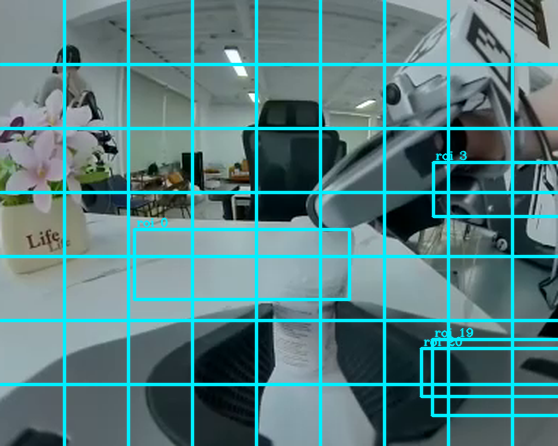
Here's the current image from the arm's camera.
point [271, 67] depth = 3.52 metres
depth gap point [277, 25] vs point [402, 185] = 2.05 metres
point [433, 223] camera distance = 0.16 metres
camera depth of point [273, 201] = 1.12 metres
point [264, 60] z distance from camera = 3.23 metres
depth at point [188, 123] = 4.81 metres
